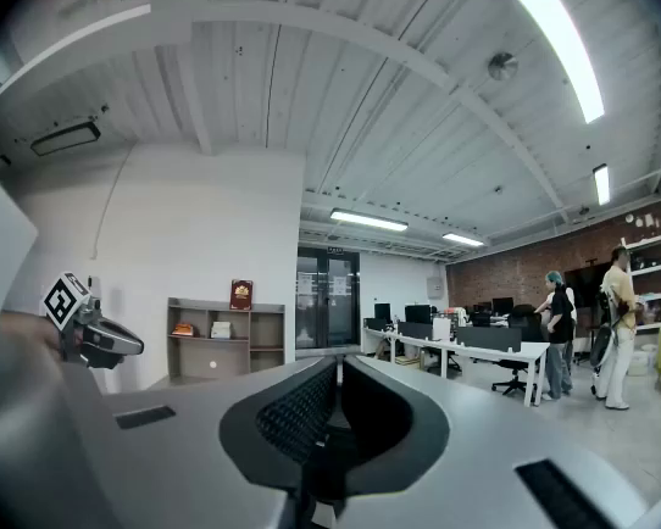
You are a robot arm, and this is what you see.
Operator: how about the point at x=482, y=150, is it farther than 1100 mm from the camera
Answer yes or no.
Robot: Yes.
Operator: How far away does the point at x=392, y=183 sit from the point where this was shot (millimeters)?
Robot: 2278 mm.
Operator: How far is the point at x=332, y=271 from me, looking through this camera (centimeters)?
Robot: It's 449.3 cm away.
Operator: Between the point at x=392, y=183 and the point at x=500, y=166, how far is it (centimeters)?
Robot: Approximately 142.1 cm.
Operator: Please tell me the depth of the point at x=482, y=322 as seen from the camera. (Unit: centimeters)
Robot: It's roughly 291.6 cm from the lens.
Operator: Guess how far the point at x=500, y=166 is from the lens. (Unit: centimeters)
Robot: 157.0 cm or so.
